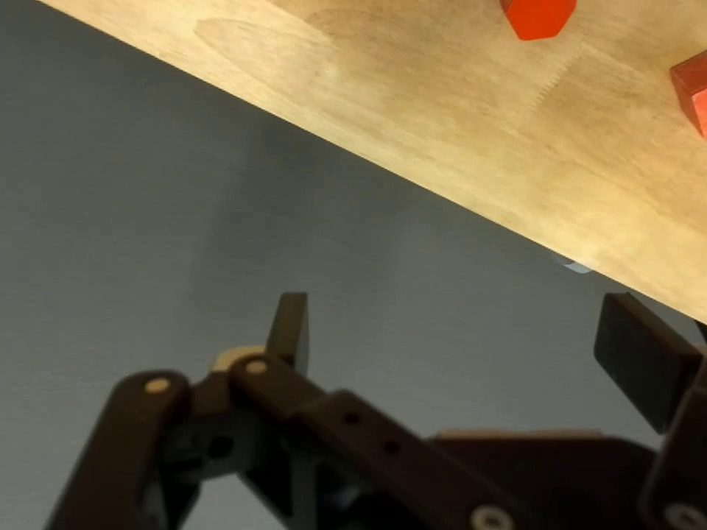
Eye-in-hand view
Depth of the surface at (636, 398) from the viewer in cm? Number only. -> 13.8
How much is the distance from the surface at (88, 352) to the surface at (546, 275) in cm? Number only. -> 78.8
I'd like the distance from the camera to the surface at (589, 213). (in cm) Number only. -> 43.4
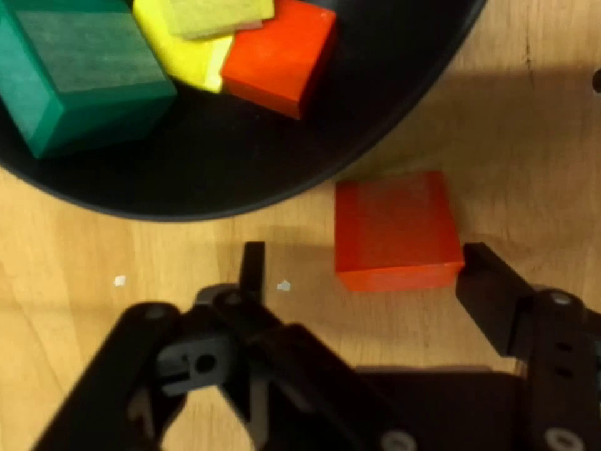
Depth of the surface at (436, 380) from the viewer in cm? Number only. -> 9.4
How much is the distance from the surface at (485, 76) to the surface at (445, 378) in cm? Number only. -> 11.3
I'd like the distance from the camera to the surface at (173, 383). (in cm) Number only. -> 11.0
